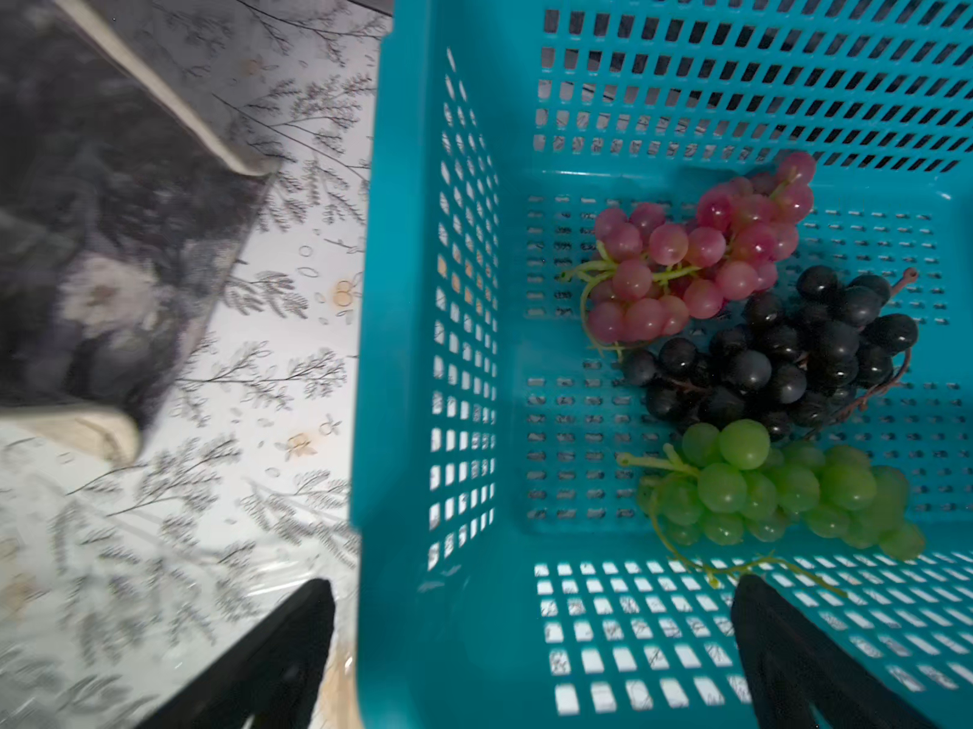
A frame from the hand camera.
As the gripper's camera sees it, which way, up or down, to aim at the teal basket seen at (x=420, y=317)?
(A) up
(B) down
(A)
would 20 mm of forward travel leave the gripper short of the teal basket seen at (x=420, y=317)
(A) No
(B) Yes
(B)
L/R offset to the teal basket seen at (x=420, y=317) from the tips?
(A) right 30 mm
(B) left 30 mm
(B)
